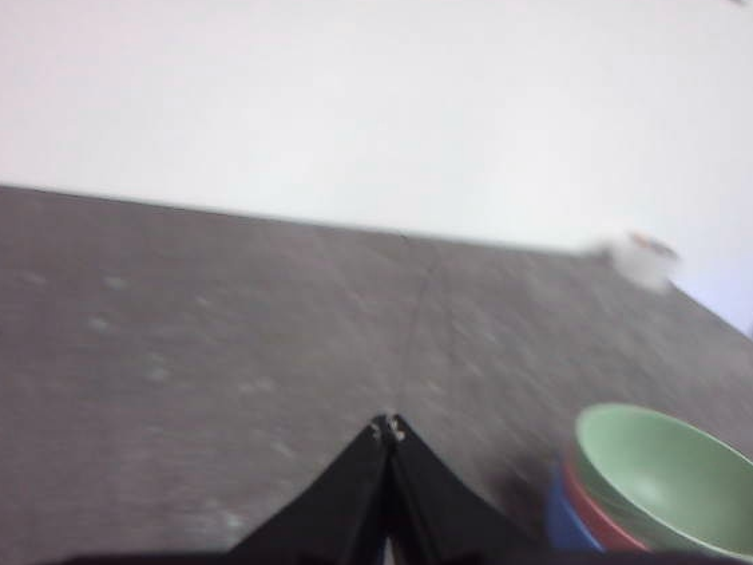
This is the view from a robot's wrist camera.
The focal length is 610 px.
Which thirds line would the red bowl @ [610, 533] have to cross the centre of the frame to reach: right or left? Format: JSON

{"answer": "left"}

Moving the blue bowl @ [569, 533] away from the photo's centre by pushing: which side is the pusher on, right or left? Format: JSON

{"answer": "left"}

